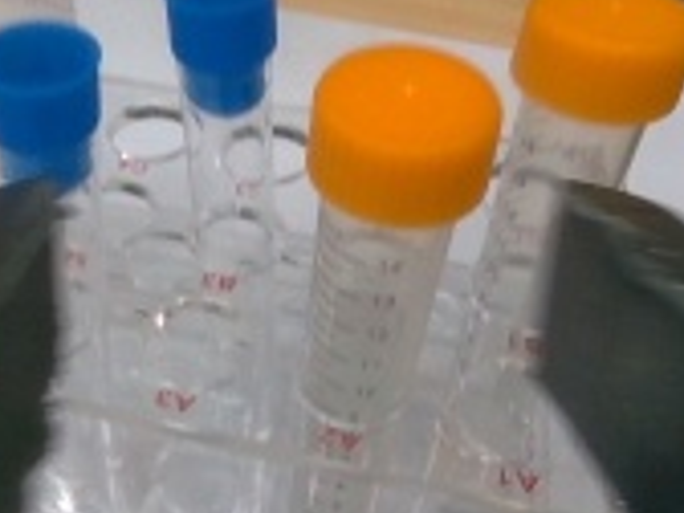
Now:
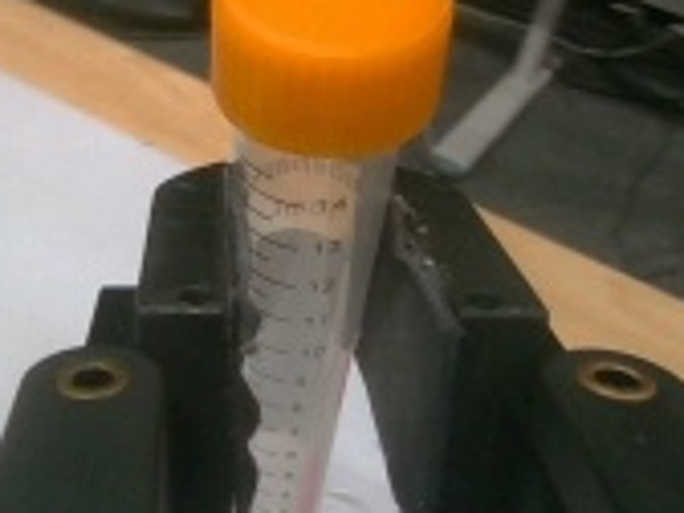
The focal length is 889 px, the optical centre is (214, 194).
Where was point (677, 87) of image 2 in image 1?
out of view
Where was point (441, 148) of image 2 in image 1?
hidden
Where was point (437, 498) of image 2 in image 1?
on the gripper
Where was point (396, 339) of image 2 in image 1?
on the gripper
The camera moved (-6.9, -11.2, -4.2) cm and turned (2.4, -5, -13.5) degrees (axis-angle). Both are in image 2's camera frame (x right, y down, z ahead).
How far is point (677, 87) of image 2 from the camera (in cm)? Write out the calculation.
In image 1: out of view, so can't triangulate
Estimated depth ≈ 181.2 cm
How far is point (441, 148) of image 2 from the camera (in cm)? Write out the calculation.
In image 1: hidden, so can't triangulate
Estimated depth ≈ 152.4 cm
